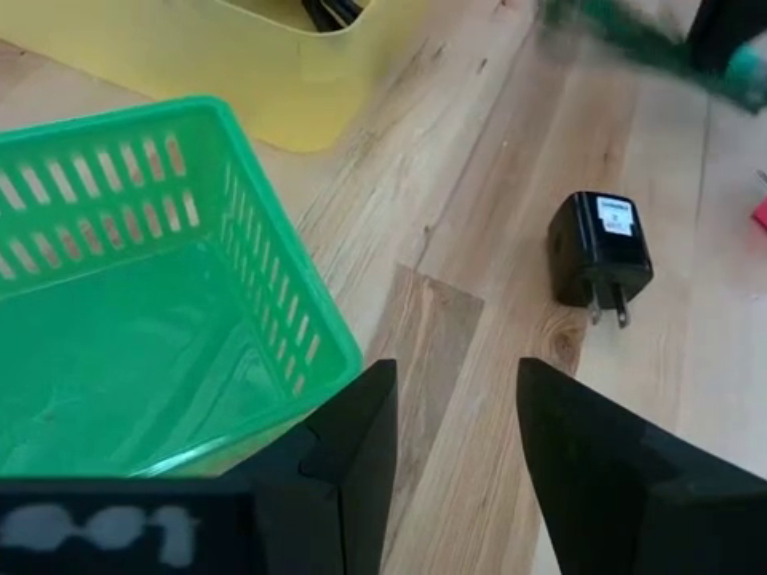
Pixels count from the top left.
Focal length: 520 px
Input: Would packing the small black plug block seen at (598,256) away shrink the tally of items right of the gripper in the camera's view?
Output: Yes
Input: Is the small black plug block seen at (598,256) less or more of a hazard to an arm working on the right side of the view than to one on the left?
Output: More
